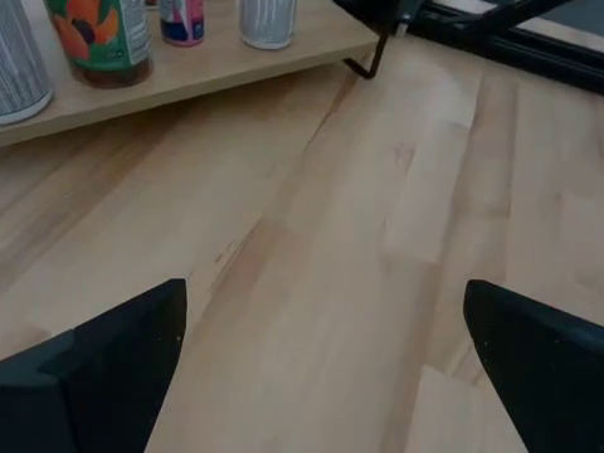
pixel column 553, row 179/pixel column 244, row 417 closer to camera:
pixel column 244, row 417
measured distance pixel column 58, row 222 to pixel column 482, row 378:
30.4 cm
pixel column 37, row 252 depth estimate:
26.5 cm
